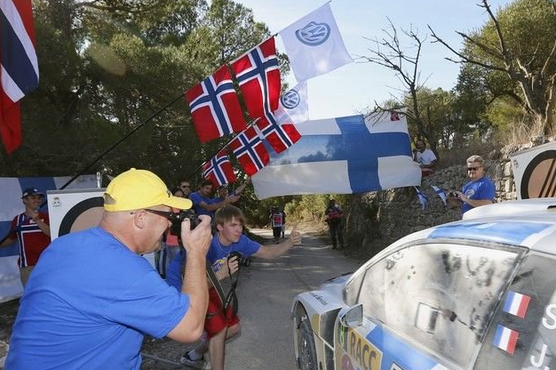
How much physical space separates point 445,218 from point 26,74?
9.28 m

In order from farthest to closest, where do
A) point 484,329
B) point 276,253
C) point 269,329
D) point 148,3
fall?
1. point 148,3
2. point 269,329
3. point 276,253
4. point 484,329

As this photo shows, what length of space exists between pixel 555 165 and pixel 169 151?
350 inches

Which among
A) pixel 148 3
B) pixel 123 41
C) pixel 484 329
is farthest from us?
pixel 148 3

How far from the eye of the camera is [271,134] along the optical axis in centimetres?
1021

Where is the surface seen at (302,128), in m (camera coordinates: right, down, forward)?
(0.77, -1.69, 11.91)

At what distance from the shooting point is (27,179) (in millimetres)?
7403

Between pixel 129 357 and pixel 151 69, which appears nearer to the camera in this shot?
pixel 129 357

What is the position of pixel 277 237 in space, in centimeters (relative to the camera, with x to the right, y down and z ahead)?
(2, 249, 1811)

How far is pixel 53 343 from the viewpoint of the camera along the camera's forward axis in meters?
1.50

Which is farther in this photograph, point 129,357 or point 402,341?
point 402,341

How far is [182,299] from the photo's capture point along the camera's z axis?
1591mm

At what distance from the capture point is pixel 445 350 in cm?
162

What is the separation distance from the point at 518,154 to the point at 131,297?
18.6 ft

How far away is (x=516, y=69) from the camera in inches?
386

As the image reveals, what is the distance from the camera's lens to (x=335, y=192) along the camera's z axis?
1151 centimetres

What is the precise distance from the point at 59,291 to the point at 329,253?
12.1 m

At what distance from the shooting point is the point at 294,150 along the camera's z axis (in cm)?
1173

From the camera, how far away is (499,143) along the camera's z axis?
31.4 feet

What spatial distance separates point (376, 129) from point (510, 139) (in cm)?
373

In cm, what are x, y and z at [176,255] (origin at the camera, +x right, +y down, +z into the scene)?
(-100, 71, 381)

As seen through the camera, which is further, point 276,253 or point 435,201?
point 435,201

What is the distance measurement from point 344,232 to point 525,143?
368 inches
